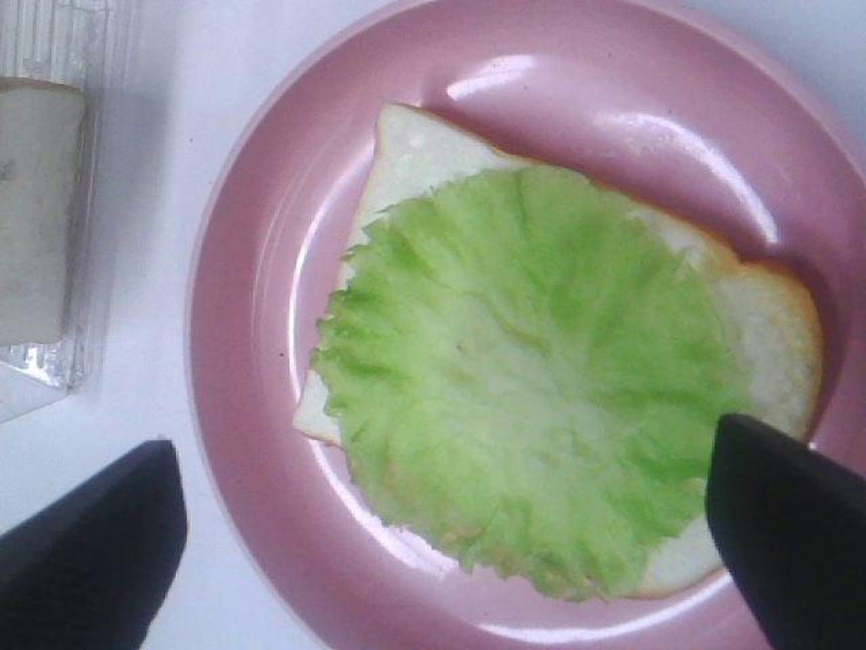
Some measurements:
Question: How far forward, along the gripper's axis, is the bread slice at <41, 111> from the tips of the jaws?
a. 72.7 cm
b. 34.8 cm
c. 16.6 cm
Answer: c

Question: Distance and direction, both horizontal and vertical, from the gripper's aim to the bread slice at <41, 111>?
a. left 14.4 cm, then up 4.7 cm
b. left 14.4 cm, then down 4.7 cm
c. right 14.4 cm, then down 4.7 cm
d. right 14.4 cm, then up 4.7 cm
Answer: a

